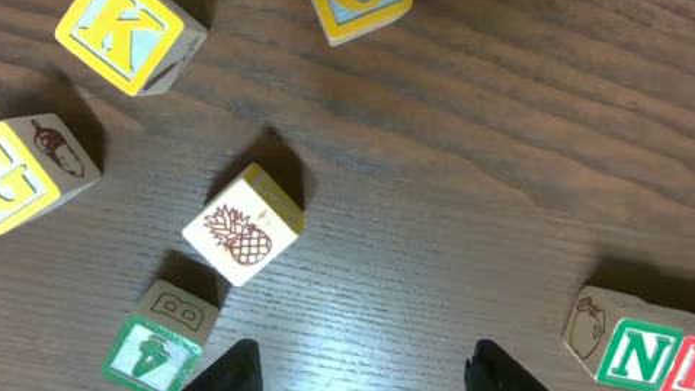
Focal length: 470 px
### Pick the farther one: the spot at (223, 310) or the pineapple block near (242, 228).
spot at (223, 310)

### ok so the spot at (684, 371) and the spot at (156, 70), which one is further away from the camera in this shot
spot at (684, 371)

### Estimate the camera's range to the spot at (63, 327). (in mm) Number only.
206

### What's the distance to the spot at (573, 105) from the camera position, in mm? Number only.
189

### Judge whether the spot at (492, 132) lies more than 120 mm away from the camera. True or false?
true

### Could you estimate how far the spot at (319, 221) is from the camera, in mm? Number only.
198

